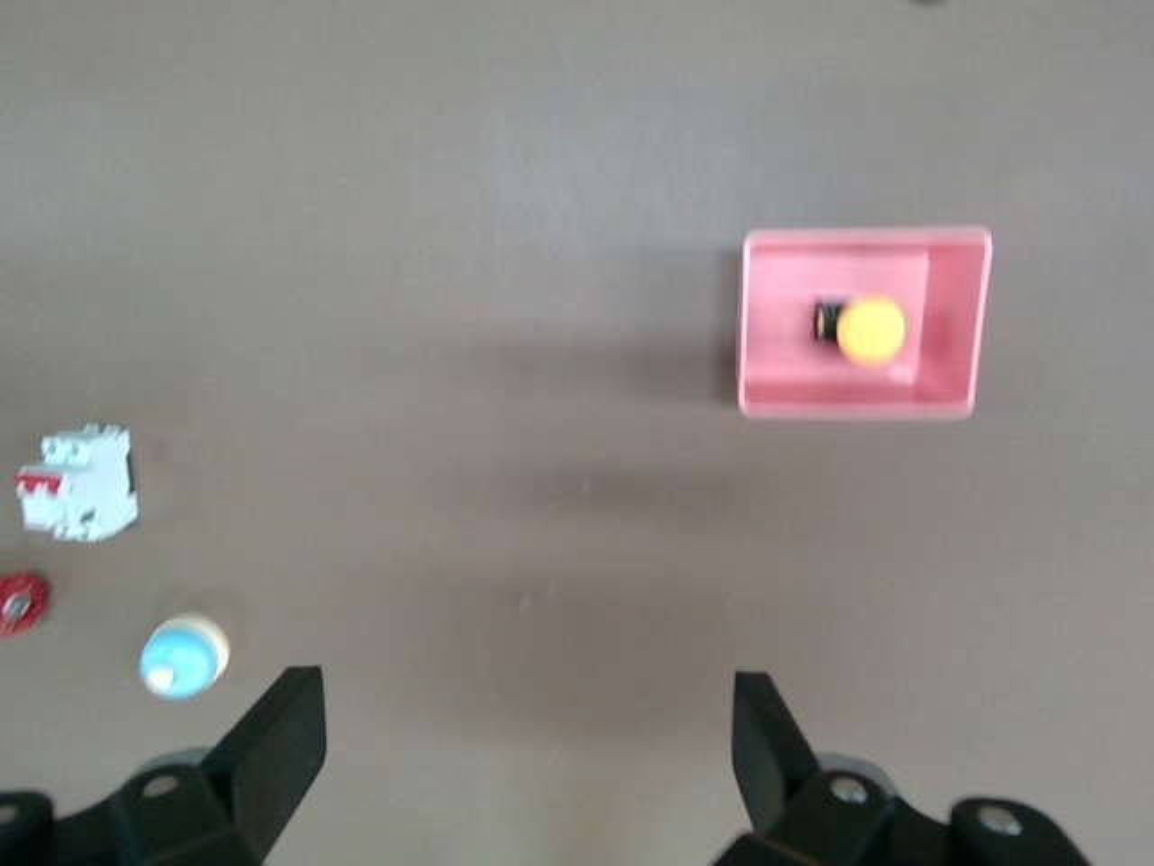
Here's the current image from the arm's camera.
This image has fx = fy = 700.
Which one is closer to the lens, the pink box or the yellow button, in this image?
the yellow button
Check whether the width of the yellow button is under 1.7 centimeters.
nope
